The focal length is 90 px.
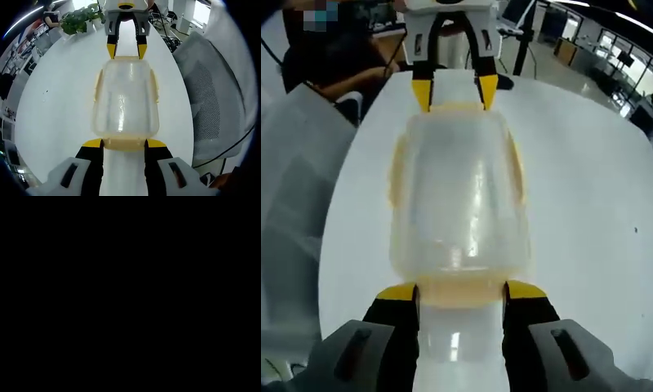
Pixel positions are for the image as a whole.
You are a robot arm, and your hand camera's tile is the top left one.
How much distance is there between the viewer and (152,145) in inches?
3.44

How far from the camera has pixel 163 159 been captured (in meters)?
0.061

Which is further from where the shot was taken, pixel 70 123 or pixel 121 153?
pixel 70 123

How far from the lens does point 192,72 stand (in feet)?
0.844

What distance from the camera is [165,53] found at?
32.5cm

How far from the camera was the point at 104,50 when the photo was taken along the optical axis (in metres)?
0.358

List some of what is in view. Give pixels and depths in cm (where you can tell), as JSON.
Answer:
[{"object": "grey mesh chair", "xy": [208, 106]}, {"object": "white oval counter", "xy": [61, 102], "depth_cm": 25.4}, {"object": "clear rectangular plastic food container", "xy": [124, 100]}]

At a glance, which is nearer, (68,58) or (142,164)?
(142,164)

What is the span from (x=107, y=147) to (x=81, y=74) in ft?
0.982

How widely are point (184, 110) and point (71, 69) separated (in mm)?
479

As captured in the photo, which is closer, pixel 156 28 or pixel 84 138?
pixel 84 138

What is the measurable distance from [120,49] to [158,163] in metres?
0.410

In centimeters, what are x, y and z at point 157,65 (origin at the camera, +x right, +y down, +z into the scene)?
(10.8, -12.4, 29.2)

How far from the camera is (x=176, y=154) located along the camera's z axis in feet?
0.549

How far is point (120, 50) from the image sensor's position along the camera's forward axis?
34.3 cm

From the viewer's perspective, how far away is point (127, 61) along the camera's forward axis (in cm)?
19.9

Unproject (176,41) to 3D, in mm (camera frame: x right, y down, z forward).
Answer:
(374, -452, 490)

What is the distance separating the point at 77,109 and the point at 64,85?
147 mm
